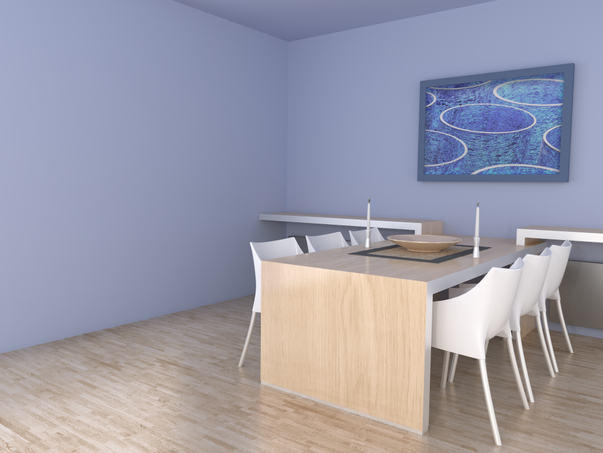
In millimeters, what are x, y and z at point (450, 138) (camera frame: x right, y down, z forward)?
(1310, -772, 4582)

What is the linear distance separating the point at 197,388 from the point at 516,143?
3111mm

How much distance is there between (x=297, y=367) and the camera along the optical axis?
2.85 meters

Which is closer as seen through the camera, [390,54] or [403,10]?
[403,10]

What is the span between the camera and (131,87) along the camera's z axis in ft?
13.7

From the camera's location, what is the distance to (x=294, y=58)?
18.6ft

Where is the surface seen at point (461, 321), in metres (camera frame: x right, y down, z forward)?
(0.75, 0.44, 2.44)

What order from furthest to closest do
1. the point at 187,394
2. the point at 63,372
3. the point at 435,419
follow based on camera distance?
the point at 63,372
the point at 187,394
the point at 435,419

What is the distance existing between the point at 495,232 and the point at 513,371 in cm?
195

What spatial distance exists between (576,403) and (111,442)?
237 cm

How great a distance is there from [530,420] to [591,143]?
238 cm

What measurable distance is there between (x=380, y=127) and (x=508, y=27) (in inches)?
54.8

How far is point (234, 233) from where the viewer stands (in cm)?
520

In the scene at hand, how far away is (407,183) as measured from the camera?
4.93 m

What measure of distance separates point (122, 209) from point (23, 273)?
2.90 ft

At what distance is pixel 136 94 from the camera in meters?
4.22

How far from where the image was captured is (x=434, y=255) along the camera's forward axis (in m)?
3.27

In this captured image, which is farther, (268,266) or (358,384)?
(268,266)

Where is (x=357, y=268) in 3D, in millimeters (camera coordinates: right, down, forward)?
(293, 219, 2718)

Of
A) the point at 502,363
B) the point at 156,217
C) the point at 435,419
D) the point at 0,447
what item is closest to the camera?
the point at 0,447

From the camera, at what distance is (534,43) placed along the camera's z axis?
13.8ft

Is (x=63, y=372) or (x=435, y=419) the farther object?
(x=63, y=372)

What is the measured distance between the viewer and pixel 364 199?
17.1ft
